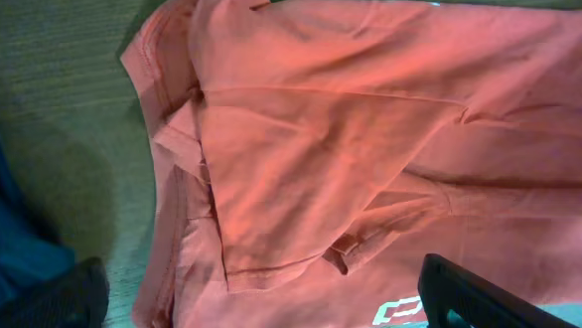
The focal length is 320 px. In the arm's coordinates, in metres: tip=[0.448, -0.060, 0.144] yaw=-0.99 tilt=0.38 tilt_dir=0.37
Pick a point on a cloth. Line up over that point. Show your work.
Cloth: pixel (365, 122)
Where the gripper would land: (248, 189)
Error right in the picture ≈ 0.086 m
Error up in the picture ≈ 0.050 m
Picture right, in the arm's axes = (cos(yaw), sin(yaw)) = (cos(-0.99), sin(-0.99)) = (0.549, -0.836)
Picture up, in the arm's axes = (-sin(yaw), cos(yaw)) = (0.836, 0.549)
Move = error right × picture right + error up × picture up = 0.086 × (0.549, -0.836) + 0.050 × (0.836, 0.549) = (0.089, -0.044) m
Goal = tip + move = (0.448, -0.060) + (0.089, -0.044) = (0.537, -0.104) m
Distance to move = √(0.089² + (-0.044)²) = 0.099 m
Lined up already (within 0.02 m)? 0.099 ≥ 0.02, so no
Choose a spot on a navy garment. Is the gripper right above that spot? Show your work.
Navy garment: pixel (3, 258)
Where the gripper would land: (248, 189)
Error right in the picture ≈ -0.156 m
Error up in the picture ≈ -0.040 m
Picture right, in the arm's axes = (cos(yaw), sin(yaw)) = (cos(-0.99), sin(-0.99)) = (0.549, -0.836)
Picture up, in the arm's axes = (-sin(yaw), cos(yaw)) = (0.836, 0.549)
Move = error right × picture right + error up × picture up = -0.156 × (0.549, -0.836) + (-0.040) × (0.836, 0.549) = (-0.119, 0.108) m
Goal = tip + move = (0.448, -0.060) + (-0.119, 0.108) = (0.329, 0.048) m
Distance to move = √((-0.119)² + 0.108²) = 0.161 m
Lined up (within 0.02 m)? 0.161 ≥ 0.02, so no
